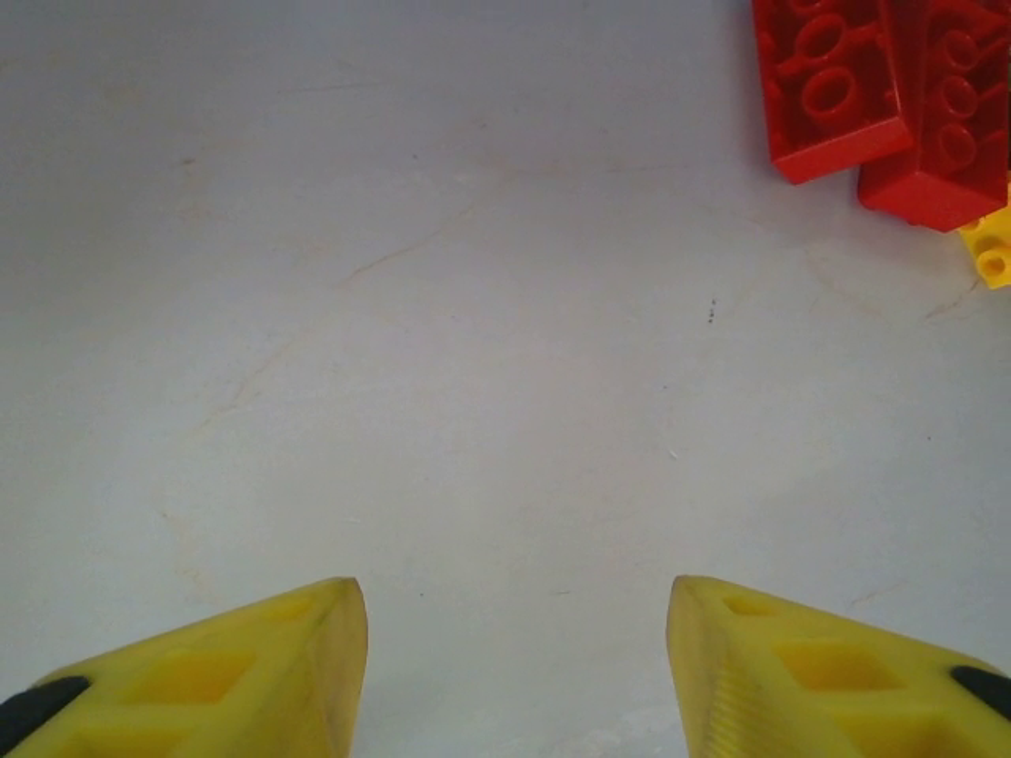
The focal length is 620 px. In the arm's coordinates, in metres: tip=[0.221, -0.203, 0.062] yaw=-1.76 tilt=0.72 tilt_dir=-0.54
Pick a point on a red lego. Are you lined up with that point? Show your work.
Red lego: pixel (826, 56)
Going straight down, the gripper lands at: (456, 579)
Gap right in the image ≈ 0.094 m
Gap up in the image ≈ 0.131 m
Image right, in the arm's axes = (cos(yaw), sin(yaw)) = (cos(-1.76), sin(-1.76)) = (-0.188, -0.982)
Image up, in the arm's axes = (-sin(yaw), cos(yaw)) = (0.982, -0.188)
Move = gap right · image right + gap up · image up = 0.094 · (-0.188, -0.982) + 0.131 · (0.982, -0.188) = (0.111, -0.117) m
Goal = tip + move = (0.221, -0.203) + (0.111, -0.117) = (0.332, -0.320) m
Length of the move = √(0.111² + (-0.117)²) = 0.161 m
Lined up (within 0.02 m)? 0.161 ≥ 0.02, so no
